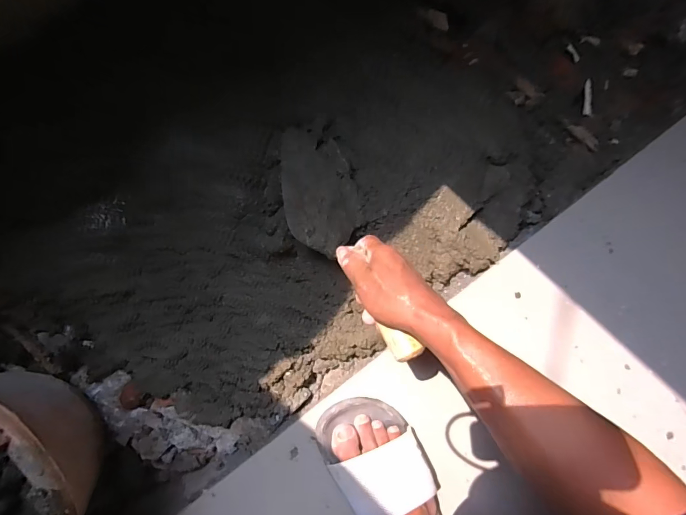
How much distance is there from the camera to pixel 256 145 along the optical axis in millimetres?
475

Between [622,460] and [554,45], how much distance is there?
1.898 feet

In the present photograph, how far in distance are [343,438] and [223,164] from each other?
36.2cm

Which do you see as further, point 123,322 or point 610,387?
point 610,387

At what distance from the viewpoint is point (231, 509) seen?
461 millimetres

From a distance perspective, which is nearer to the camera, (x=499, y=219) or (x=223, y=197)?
(x=223, y=197)

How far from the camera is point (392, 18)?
0.515 m

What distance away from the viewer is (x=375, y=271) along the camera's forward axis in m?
0.364

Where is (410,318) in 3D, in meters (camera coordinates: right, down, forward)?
(0.060, 0.054, 0.336)

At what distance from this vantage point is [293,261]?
0.485 meters

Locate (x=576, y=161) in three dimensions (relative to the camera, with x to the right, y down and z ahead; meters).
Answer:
(0.352, -0.144, 0.573)

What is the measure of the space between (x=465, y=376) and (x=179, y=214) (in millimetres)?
370

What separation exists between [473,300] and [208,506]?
0.423 m

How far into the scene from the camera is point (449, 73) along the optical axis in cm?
53.6

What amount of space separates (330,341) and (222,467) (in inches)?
7.79

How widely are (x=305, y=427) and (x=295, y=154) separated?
0.341 m

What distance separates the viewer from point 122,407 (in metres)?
0.465

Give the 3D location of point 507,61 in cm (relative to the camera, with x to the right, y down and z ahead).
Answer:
(24.4, -29.0, 56.3)

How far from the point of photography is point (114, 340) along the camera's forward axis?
0.446 meters

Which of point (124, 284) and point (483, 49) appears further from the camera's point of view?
point (483, 49)

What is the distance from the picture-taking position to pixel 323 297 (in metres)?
0.498
